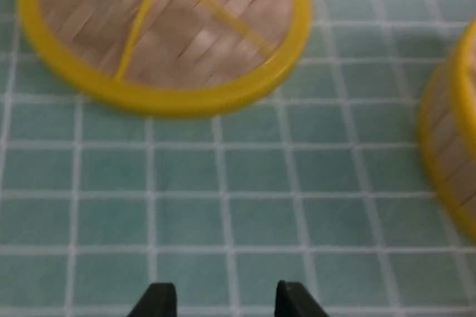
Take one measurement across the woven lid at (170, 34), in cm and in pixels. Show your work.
True size ~ 17.3 cm
Edges: (54, 34), (285, 34)
Size in pixels = 285 - 54 = 231 px
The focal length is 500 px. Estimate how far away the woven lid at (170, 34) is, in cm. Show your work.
Depth = focal length * true size / size in pixels = 500 * 17.3 / 231 = 37.4 cm
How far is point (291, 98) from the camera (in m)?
0.383
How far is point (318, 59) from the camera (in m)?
0.402
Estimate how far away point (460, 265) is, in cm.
32.6
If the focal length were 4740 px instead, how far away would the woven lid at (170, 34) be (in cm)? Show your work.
Depth = focal length * true size / size in pixels = 4740 * 17.3 / 231 = 355.0 cm
